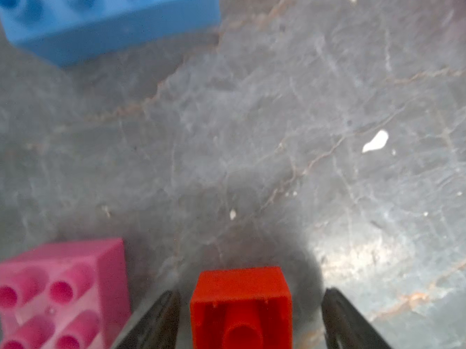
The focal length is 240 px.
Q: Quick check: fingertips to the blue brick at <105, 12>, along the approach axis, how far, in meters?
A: 0.020 meters
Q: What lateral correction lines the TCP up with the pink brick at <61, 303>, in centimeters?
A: 5.7 centimeters left
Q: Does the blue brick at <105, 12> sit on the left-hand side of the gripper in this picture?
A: yep
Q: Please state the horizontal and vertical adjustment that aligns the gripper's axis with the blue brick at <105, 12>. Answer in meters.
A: 0.043 meters left, 0.097 meters up
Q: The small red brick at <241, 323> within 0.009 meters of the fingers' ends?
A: nope
